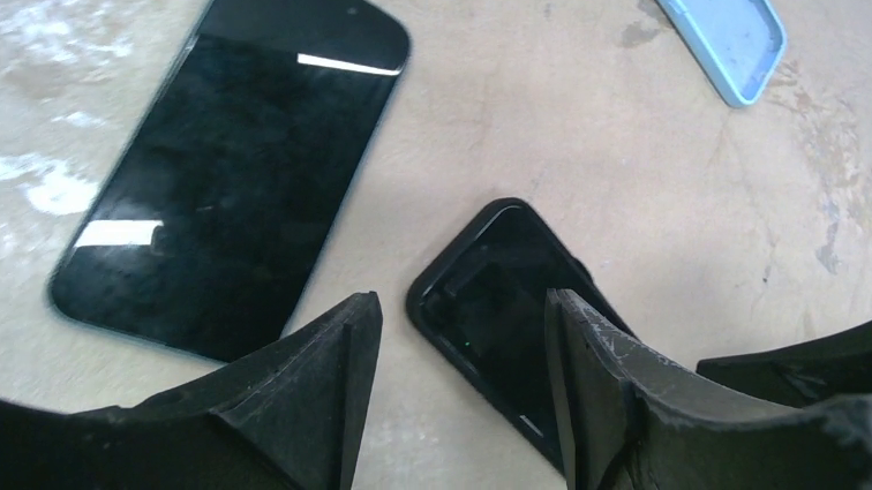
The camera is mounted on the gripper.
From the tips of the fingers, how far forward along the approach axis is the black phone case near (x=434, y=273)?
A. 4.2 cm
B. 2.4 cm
A. 4.2 cm
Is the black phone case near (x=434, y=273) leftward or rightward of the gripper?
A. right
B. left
B. left
